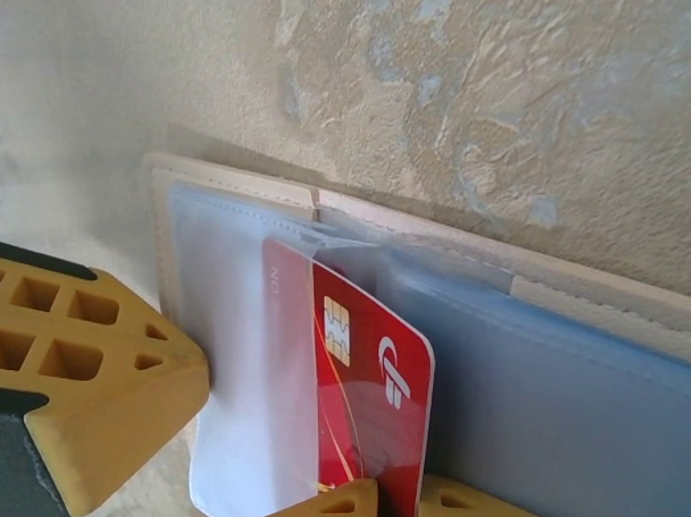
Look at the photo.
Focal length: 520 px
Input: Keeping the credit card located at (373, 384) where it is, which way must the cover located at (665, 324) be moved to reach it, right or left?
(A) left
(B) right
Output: A
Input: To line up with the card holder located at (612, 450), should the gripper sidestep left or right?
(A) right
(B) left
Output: A
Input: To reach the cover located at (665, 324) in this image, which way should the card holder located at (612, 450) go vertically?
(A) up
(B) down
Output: A
